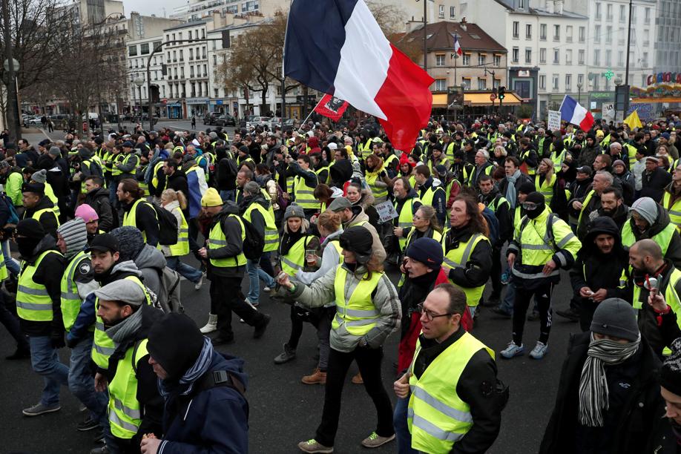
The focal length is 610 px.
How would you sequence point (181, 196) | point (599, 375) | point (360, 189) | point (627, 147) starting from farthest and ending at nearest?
1. point (627, 147)
2. point (181, 196)
3. point (360, 189)
4. point (599, 375)

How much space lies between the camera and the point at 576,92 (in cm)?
7100

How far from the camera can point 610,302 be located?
10.9ft

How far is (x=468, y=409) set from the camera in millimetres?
3168

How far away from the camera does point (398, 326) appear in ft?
14.8

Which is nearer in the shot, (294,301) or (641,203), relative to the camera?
(294,301)

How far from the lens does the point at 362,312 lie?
4461 mm

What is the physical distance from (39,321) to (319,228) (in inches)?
101

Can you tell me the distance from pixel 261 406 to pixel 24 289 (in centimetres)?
232

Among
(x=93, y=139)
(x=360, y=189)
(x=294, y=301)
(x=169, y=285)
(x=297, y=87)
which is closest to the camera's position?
(x=294, y=301)

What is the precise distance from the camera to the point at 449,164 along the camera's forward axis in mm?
14641

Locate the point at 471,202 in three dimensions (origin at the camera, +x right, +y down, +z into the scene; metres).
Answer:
(1.17, -0.22, 5.45)

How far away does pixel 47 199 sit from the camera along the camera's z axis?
8.45 metres

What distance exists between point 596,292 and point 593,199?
9.70ft

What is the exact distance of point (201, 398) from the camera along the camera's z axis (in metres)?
2.70

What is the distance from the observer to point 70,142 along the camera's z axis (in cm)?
2056

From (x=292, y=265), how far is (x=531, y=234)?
2.51 m

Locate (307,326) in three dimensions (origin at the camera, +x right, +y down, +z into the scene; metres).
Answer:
(-0.42, 1.25, 7.64)

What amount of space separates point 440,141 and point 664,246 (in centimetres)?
1177

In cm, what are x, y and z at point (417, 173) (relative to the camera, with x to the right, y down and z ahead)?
(115, -80, 907)

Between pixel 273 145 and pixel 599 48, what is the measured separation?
68.2m

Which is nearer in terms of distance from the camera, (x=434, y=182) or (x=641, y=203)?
(x=641, y=203)

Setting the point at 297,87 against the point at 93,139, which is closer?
the point at 93,139
